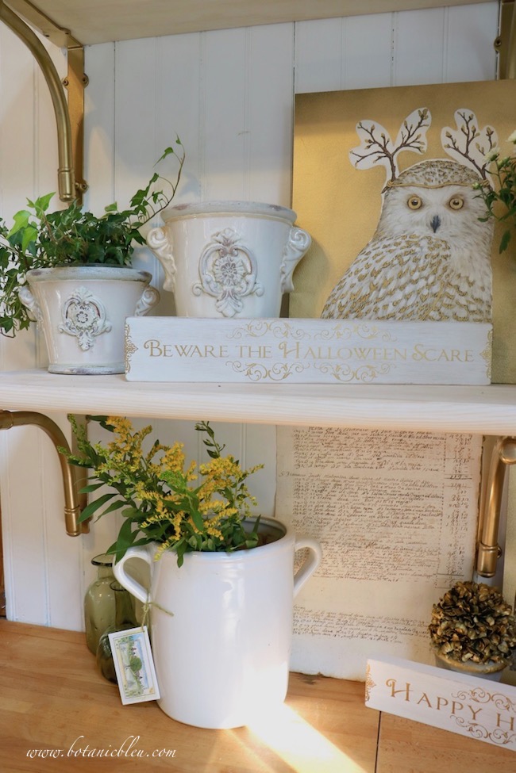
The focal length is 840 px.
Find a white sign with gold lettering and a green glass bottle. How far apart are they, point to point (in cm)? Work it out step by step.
White sign with gold lettering: at (303, 352), depth ≈ 91.8 cm
Green glass bottle: at (99, 602), depth ≈ 118.8 cm
Offset in the image plane ≈ 44.1 cm
Depth offset = 118.8 − 91.8 = 27.0 cm
Distance = √(offset in the image plane² + depth offset²) = √(44.1² + 27.0²) = 51.7 cm
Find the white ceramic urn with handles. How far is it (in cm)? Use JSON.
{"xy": [223, 626], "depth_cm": 100.0}
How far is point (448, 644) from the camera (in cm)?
101.3
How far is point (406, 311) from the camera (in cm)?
103.0
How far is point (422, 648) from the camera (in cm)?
111.9
